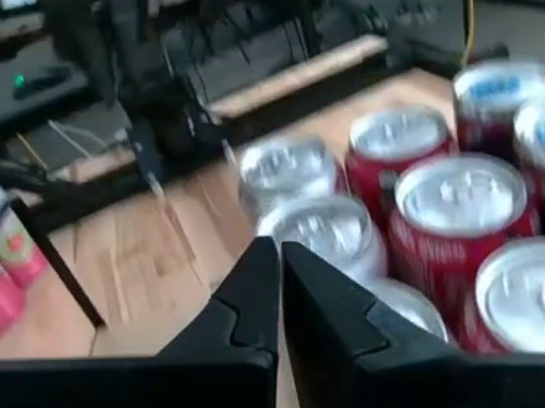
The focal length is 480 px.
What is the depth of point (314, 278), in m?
0.082
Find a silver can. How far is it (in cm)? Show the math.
Position in the image: (324, 221)
Edges: (282, 206), (386, 254)
Size in the image = √((386 - 282)² + (254 - 206)²) = 115 px
True size ≈ 5.6 cm
Depth = focal length · true size / size in the image = 480 · 5.6 / 115 = 23.4 cm
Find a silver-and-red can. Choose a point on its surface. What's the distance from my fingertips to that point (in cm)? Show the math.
Where the fingertips would meet: pixel (290, 257), depth ≈ 10.9 cm
Silver-and-red can: pixel (463, 211), depth ≈ 20.2 cm
Ahead = object depth - fingertip depth = 20.2 - 10.9 = 9.3 cm
Right of the fingertips ≈ 8.3 cm
Down from the fingertips ≈ -0.4 cm
Distance = √(ahead² + right² + down²) = √(9.3² + 8.3² + (-0.4)²) = 12.5 cm
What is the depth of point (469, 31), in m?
2.723
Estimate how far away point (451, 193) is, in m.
0.212
